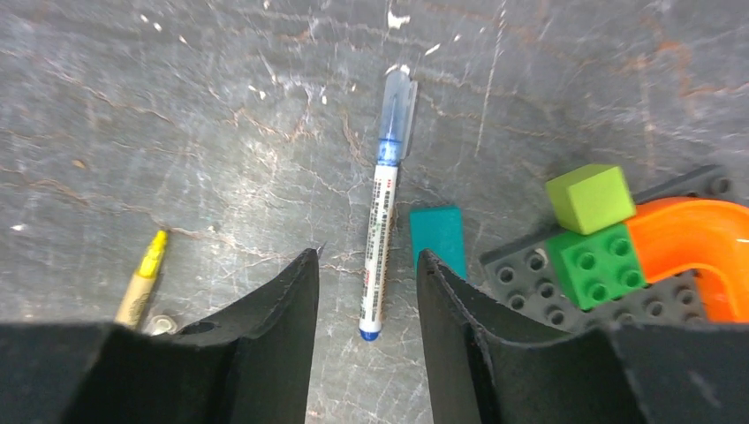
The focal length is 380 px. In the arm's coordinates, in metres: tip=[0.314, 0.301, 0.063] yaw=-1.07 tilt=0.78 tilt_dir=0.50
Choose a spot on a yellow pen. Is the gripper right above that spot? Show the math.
Yellow pen: at (147, 273)
Where the gripper would land: (369, 237)
Offset right in the image: about -0.117 m
Offset up in the image: about -0.019 m
Image right, in the arm's axes = (cos(yaw), sin(yaw)) = (cos(-1.07), sin(-1.07)) = (0.480, -0.877)
Image up, in the arm's axes = (-sin(yaw), cos(yaw)) = (0.877, 0.480)
Move = offset right * image right + offset up * image up = -0.117 * (0.480, -0.877) + (-0.019) * (0.877, 0.480) = (-0.073, 0.093) m
Target = tip + move = (0.314, 0.301) + (-0.073, 0.093) = (0.241, 0.394) m
Distance to move = sqrt((-0.073)^2 + 0.093^2) = 0.118 m
Lined up (within 0.02 m)? 0.118 >= 0.02, so no
